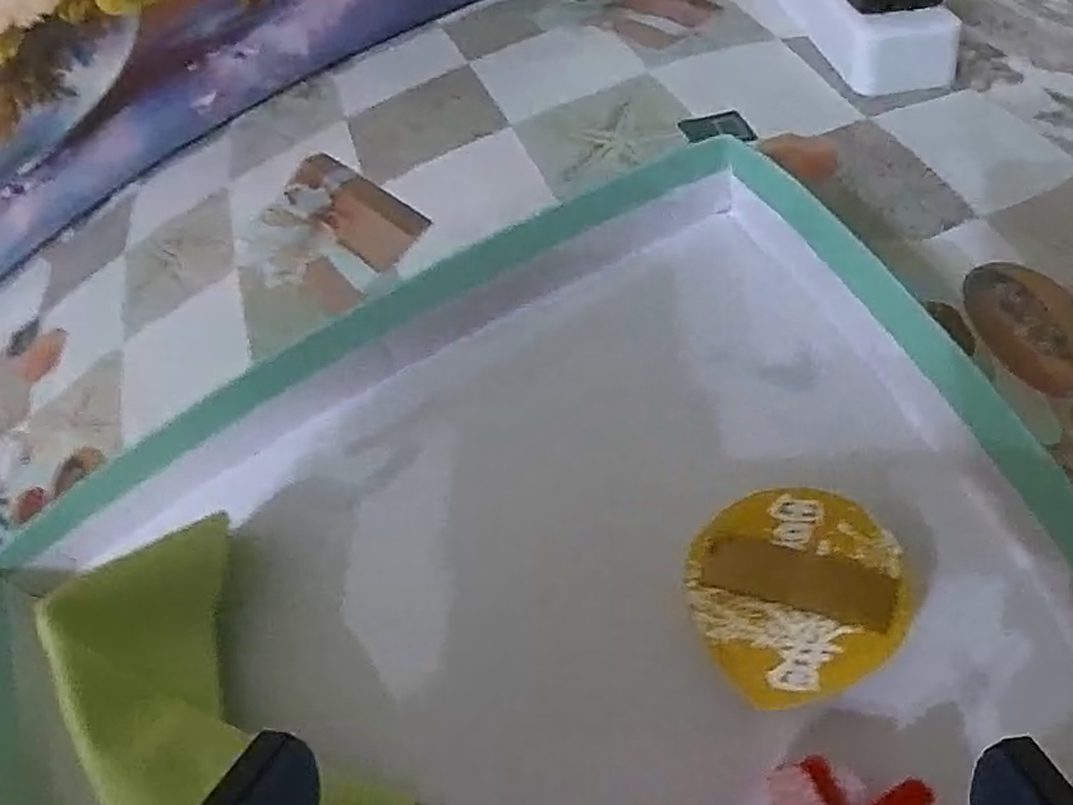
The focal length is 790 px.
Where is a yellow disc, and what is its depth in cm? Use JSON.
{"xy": [783, 654], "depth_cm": 16.5}
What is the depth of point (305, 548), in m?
0.215
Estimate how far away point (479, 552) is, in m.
0.206
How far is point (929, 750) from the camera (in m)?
0.167
